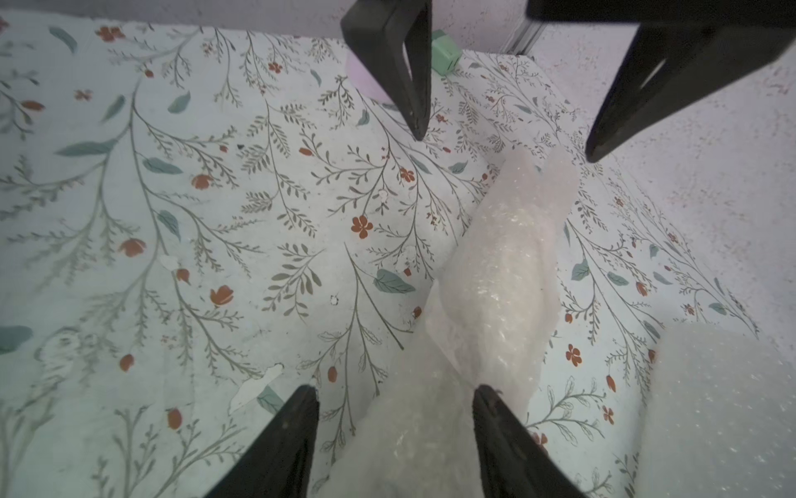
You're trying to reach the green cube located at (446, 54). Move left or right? Right.
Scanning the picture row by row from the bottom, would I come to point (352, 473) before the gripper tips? Yes.
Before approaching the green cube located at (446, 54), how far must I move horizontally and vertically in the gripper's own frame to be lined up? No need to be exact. 6 centimetres right and 13 centimetres up.
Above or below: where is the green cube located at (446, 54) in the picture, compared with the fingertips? Above.
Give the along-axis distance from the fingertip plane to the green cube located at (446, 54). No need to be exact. 36 centimetres.
